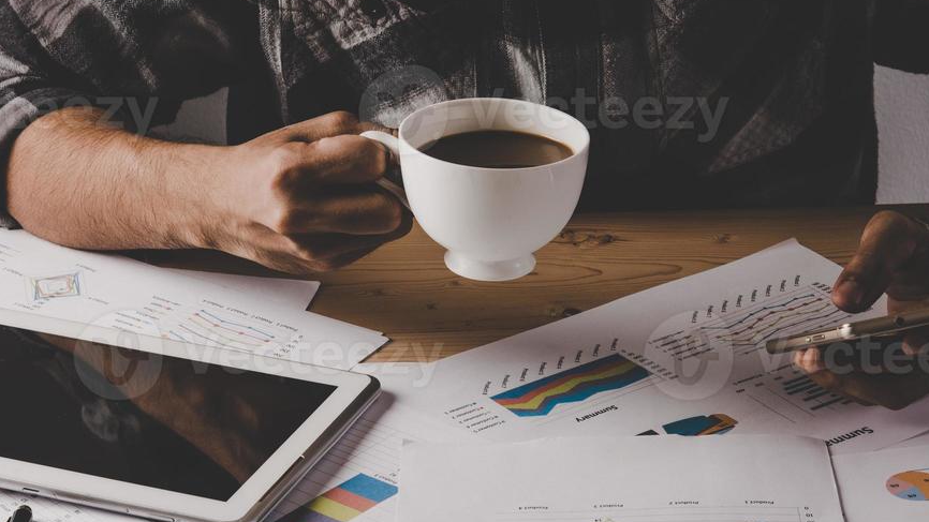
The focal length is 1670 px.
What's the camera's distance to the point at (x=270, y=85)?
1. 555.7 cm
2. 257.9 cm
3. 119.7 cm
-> 3
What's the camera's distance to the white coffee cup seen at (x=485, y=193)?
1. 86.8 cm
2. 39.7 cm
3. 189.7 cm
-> 1
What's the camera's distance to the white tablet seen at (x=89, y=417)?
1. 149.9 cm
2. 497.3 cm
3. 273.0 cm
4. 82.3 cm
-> 4
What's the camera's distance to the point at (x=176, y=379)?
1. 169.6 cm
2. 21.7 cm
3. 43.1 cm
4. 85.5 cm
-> 4
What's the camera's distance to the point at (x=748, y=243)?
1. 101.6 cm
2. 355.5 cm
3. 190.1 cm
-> 1
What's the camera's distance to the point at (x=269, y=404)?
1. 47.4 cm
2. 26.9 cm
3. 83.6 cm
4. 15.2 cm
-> 3
